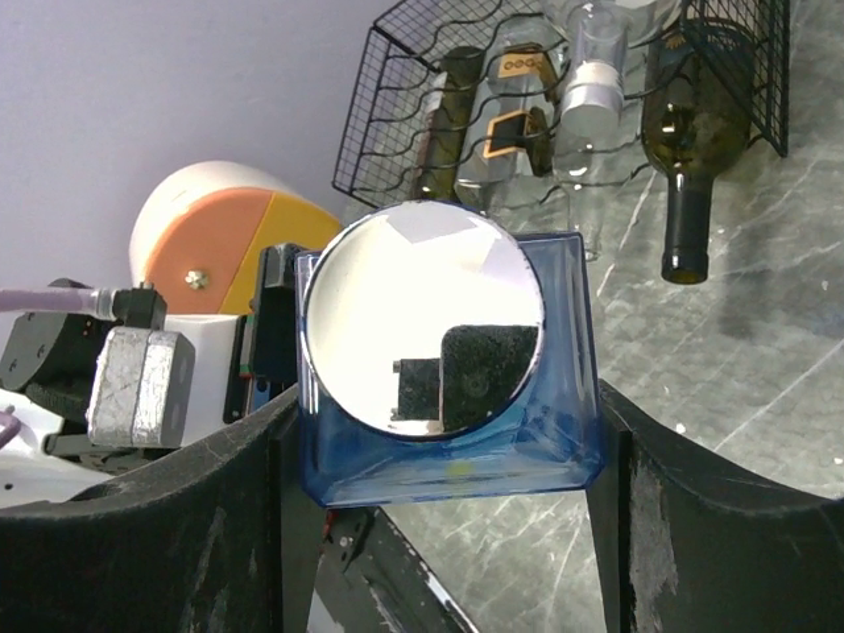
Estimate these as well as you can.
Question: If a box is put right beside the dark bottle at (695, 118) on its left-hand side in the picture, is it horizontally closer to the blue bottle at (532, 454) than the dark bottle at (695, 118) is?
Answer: Yes

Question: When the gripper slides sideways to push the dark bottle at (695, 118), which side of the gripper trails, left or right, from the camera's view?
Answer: Left

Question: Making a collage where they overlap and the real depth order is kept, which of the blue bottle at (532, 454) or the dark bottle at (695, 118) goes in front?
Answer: The blue bottle

